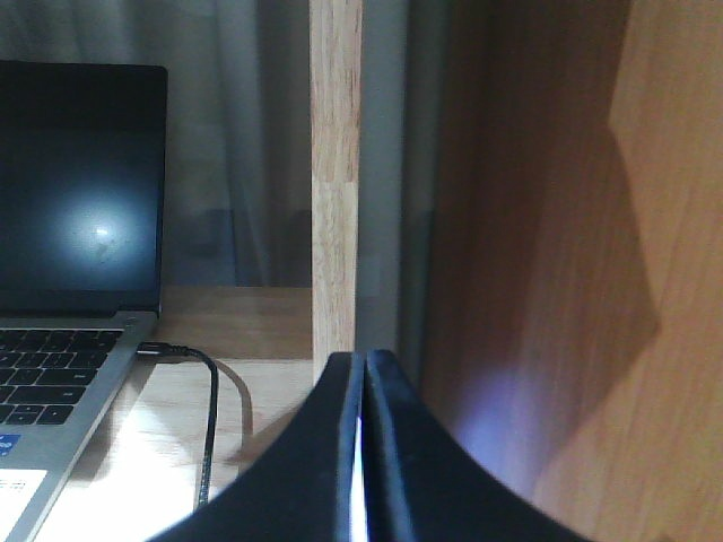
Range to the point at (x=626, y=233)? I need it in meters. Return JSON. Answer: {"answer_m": 0.323}
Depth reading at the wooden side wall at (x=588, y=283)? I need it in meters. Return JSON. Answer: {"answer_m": 0.361}
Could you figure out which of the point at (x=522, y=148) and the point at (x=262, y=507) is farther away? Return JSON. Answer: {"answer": "point at (x=522, y=148)"}
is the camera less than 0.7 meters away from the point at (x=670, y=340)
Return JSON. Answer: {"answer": true}
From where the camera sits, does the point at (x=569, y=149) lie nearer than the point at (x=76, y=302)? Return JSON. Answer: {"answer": true}
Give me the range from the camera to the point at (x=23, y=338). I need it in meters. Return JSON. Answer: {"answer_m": 0.429}
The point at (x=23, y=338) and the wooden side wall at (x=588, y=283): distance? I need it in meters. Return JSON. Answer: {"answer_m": 0.410}
